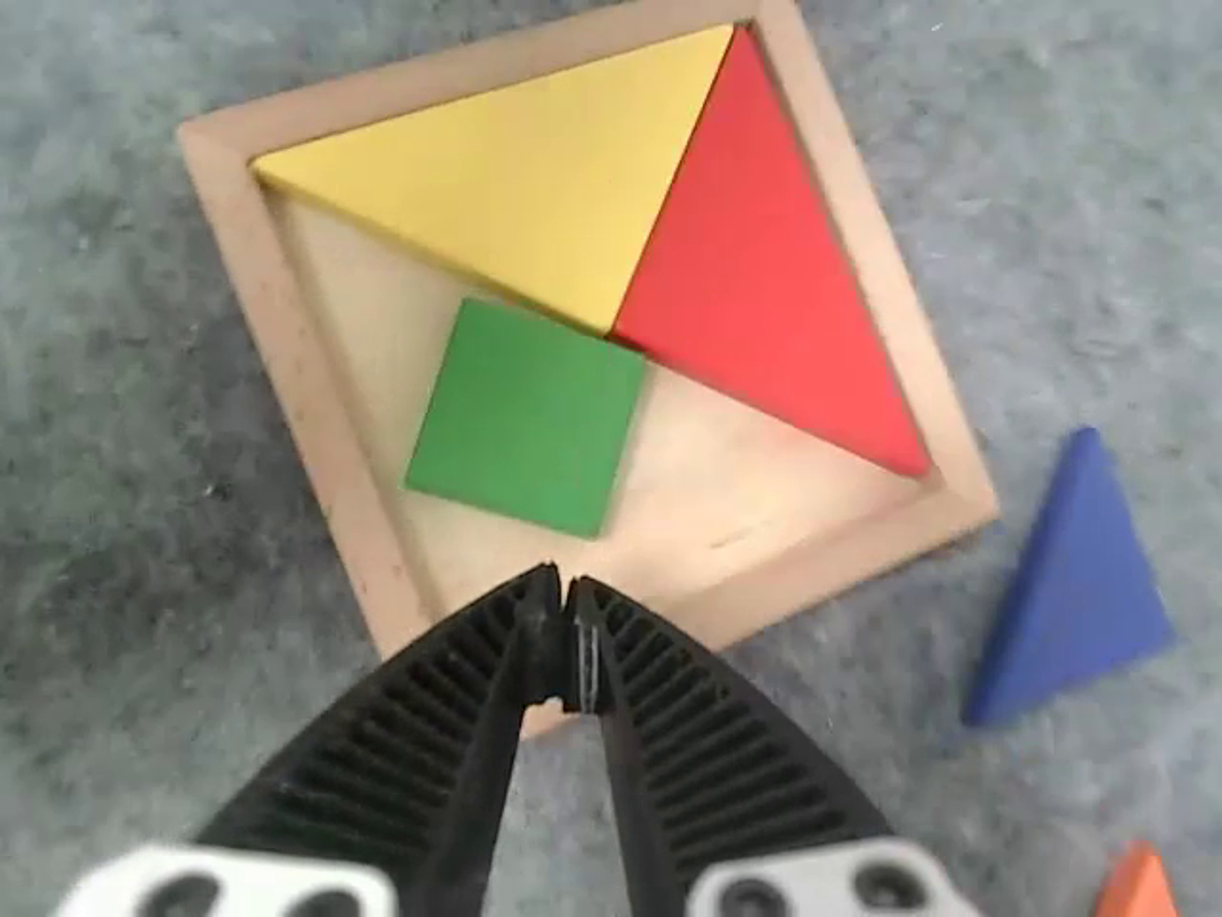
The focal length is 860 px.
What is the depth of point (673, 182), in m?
0.167
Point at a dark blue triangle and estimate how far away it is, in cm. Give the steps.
Location: (1083, 612)
Edge pixels: (1019, 572), (1174, 632)
Apparent span = √((1174 - 1019)² + (632 - 572)²) = 166 px
Physical span ≈ 3.5 cm
Depth = focal length × physical span / apparent span = 860 × 3.5 / 166 = 18.1 cm
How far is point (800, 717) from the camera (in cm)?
17.0
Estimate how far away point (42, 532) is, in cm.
14.6
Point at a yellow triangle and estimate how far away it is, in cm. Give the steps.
Location: (531, 182)
Edge pixels: (491, 92), (554, 315)
Apparent span = √((554 - 491)² + (315 - 92)²) = 232 px
Physical span ≈ 4.3 cm
Depth = focal length × physical span / apparent span = 860 × 4.3 / 232 = 15.9 cm
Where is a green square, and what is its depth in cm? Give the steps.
Location: (527, 419)
Edge pixels: (500, 513), (554, 322)
Apparent span = √((554 - 500)² + (513 - 322)²) = 198 px
Physical span ≈ 3.6 cm
Depth = focal length × physical span / apparent span = 860 × 3.6 / 198 = 15.6 cm
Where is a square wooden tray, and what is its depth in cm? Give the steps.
Location: (745, 520)
Edge pixels: (299, 446), (883, 215)
Apparent span = √((883 - 299)² + (446 - 215)²) = 628 px
Physical span ≈ 12.2 cm
Depth = focal length × physical span / apparent span = 860 × 12.2 / 628 = 16.7 cm
